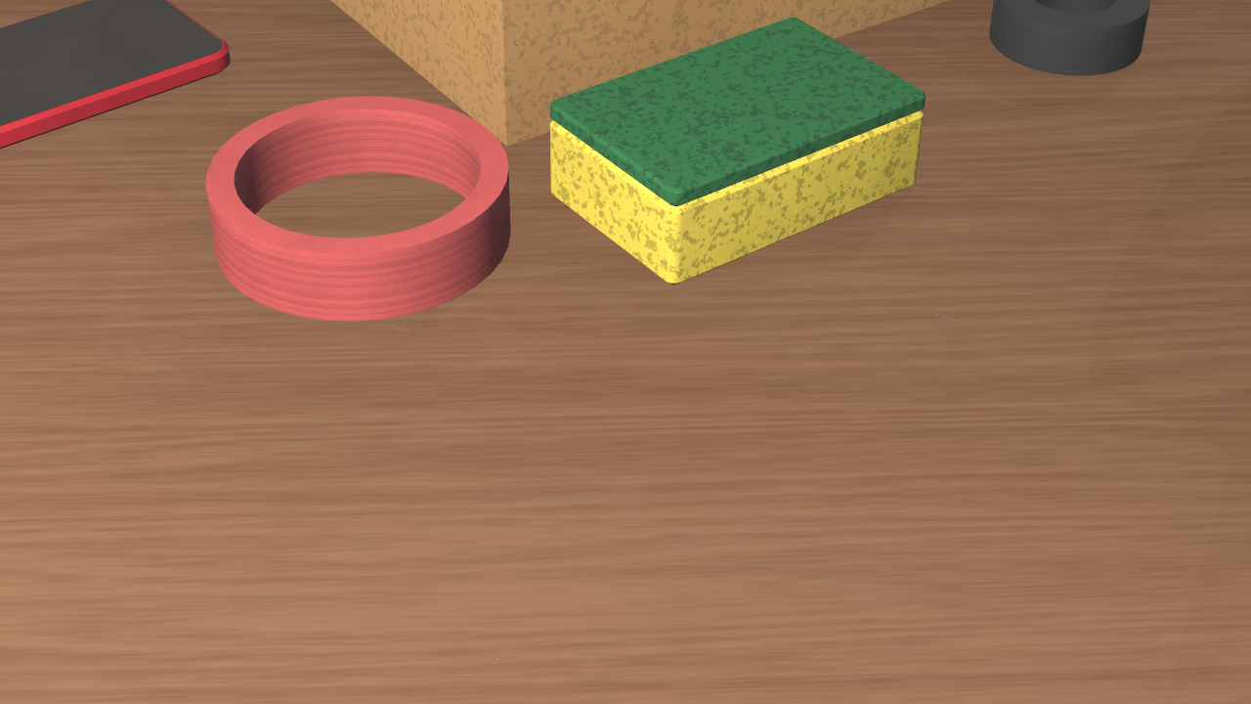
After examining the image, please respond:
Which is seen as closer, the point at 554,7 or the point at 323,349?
the point at 323,349

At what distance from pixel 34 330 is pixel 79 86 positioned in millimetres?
133

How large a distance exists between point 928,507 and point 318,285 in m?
0.190

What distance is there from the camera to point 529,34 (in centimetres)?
64.1

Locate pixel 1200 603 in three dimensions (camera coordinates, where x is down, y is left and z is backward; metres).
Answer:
(0.063, -0.144, -0.485)

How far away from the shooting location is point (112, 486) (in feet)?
1.697

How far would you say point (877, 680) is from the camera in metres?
0.463

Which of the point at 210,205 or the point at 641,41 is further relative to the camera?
the point at 641,41

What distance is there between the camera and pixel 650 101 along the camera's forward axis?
61.4 centimetres

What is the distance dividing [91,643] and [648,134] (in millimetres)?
232

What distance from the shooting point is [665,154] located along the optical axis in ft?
1.930

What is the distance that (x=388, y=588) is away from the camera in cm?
48.7

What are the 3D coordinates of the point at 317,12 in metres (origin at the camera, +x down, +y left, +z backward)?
(-0.129, 0.117, -0.737)

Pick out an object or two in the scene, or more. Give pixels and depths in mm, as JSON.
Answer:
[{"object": "sponge", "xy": [734, 147], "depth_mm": 592}]

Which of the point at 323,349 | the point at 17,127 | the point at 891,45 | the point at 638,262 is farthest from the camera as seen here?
the point at 891,45

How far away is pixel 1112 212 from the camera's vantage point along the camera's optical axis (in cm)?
63.0

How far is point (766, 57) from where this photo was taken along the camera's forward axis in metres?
0.638

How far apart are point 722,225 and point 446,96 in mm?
143
